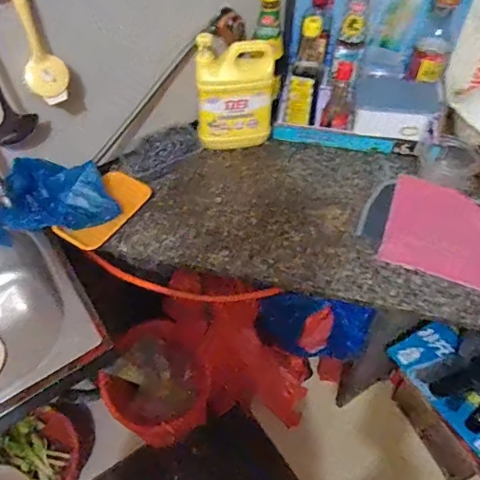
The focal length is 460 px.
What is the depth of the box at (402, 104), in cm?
93.0
